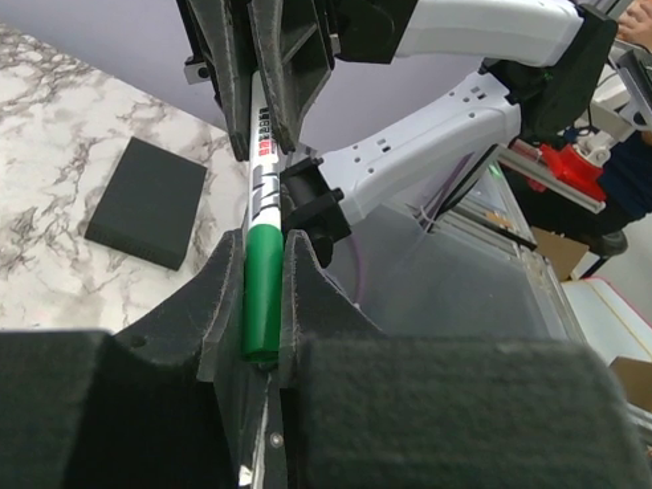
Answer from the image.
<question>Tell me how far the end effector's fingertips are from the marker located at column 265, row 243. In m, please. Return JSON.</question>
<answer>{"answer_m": 0.005}</answer>
